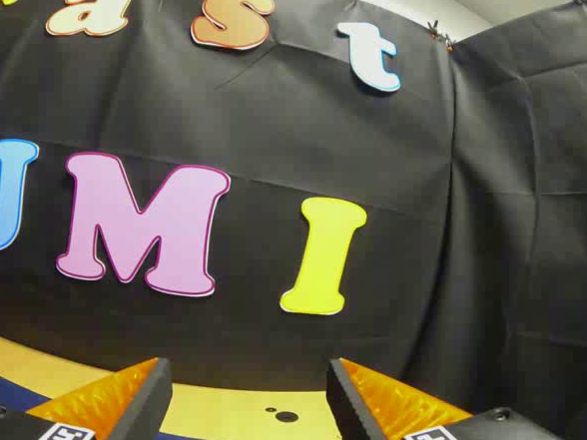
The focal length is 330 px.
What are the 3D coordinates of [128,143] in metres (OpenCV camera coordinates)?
(-0.334, -0.181, 0.573)

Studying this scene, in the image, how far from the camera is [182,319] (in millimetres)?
639

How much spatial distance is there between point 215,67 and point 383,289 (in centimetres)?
70.0

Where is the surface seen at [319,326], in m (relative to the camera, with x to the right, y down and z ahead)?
(0.068, 0.284, 0.713)

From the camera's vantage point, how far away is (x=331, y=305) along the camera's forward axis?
0.71m

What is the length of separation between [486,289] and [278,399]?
1.983ft

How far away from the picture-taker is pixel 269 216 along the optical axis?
25.83 inches

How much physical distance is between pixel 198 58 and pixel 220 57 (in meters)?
0.05

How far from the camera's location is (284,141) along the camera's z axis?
25.71 inches

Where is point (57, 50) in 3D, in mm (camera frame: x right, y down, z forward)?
(-546, -474, 503)

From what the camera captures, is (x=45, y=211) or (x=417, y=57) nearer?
(x=45, y=211)

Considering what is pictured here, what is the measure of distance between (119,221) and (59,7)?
27.57 inches

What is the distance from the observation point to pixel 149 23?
1.802ft

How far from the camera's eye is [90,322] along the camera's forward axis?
1.956 feet

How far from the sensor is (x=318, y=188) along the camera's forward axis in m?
0.68

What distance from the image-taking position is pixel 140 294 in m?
0.61

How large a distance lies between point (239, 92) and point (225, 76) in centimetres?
5.3

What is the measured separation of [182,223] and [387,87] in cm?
61.6

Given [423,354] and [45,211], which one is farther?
[423,354]

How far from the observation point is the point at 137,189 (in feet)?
1.93
